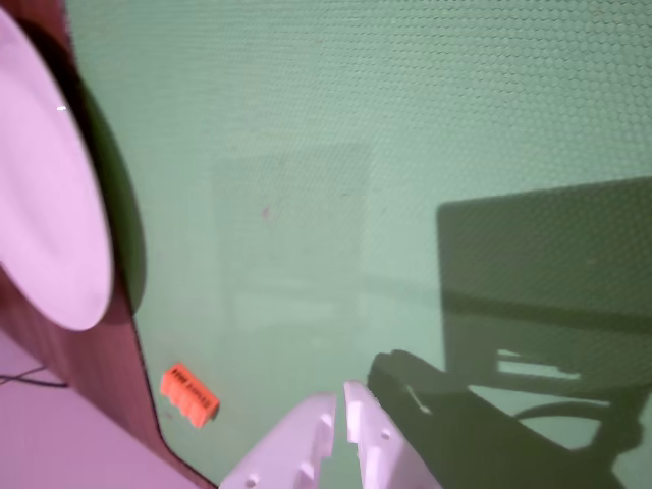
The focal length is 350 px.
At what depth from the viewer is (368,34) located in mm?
93

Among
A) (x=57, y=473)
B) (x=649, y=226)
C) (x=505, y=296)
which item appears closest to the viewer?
(x=649, y=226)

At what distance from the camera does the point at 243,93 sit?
0.399 ft

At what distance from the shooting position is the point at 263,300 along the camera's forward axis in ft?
0.503

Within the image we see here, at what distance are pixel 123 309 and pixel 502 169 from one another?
0.763 ft

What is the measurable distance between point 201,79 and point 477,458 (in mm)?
164

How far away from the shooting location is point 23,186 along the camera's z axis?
0.252 m

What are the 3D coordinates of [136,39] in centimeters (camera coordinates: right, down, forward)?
(-6.5, -9.1, 14.2)

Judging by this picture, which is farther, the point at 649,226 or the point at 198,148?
the point at 198,148

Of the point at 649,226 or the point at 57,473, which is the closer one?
the point at 649,226

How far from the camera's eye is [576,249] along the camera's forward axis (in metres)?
0.083

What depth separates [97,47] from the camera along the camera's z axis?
6.20 inches

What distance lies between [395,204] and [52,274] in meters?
0.270

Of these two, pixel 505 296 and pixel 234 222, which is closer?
pixel 505 296

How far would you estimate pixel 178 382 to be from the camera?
0.694 feet

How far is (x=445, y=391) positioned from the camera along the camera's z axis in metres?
0.117

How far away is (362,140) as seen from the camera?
10.4 centimetres

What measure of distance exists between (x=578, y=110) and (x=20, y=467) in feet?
1.781

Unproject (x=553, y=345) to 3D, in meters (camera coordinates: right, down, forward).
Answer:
(0.067, 0.021, 0.094)

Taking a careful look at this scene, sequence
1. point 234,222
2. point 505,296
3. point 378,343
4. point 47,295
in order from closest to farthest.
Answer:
1. point 505,296
2. point 378,343
3. point 234,222
4. point 47,295

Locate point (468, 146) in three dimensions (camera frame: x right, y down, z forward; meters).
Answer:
(0.043, -0.030, 0.089)

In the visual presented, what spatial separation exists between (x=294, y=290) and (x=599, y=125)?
0.331 ft

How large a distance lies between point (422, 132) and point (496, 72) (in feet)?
0.066
